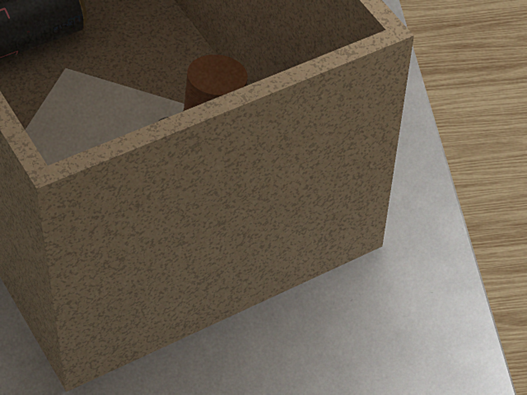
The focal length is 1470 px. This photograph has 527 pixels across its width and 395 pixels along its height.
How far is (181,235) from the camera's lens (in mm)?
947

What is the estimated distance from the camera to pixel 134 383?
101.4cm

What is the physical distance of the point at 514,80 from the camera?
207.1cm

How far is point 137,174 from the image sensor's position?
87.8 centimetres

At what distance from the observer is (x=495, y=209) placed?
1.921 metres

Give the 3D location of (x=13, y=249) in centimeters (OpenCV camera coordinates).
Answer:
(-16.7, 3.5, 97.7)

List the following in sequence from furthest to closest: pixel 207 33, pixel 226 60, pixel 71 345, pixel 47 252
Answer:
pixel 207 33 > pixel 226 60 > pixel 71 345 > pixel 47 252

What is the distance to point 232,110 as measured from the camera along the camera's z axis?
0.882 m

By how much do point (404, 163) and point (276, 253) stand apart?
0.174 meters

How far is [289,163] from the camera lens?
0.953 metres

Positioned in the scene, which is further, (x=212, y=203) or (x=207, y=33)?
(x=207, y=33)

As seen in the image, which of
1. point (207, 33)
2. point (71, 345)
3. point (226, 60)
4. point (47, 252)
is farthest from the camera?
point (207, 33)

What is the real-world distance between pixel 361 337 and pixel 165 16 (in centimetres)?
35.6

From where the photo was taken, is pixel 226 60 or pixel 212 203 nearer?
pixel 212 203

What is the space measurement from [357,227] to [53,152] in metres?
0.249

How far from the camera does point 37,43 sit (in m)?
1.190

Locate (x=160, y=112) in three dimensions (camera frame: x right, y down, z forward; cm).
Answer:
(-8.2, -6.8, 116.2)

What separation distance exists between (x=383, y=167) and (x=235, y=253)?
12.0 cm

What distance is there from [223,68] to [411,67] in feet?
0.723

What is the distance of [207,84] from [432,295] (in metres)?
0.224

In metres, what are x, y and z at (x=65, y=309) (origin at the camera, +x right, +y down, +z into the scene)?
(-0.127, 0.072, 0.938)

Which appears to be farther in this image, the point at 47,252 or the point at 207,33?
the point at 207,33

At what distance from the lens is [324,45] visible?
1.018 m
